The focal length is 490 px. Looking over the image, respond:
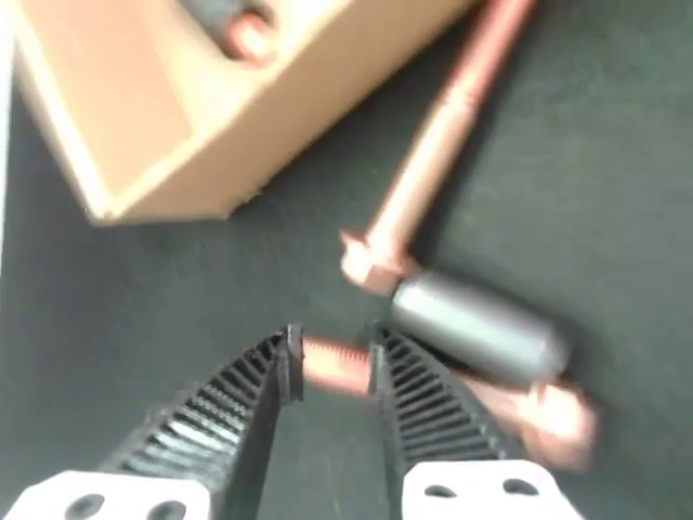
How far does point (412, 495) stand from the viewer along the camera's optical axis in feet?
0.240

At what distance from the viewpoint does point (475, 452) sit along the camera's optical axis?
84mm

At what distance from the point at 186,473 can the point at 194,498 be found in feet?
0.033

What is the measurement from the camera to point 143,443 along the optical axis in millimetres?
85

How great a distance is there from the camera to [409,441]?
8.6cm

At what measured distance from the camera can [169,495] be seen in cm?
7.1

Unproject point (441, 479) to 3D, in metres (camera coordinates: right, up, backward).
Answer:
(0.016, -0.035, -0.076)

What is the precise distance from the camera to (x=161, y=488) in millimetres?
72

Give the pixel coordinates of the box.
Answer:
(162, 98)

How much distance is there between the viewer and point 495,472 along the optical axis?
0.077 meters

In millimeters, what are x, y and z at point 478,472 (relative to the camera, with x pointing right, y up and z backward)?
(22, -34, -77)

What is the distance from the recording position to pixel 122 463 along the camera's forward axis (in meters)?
0.081
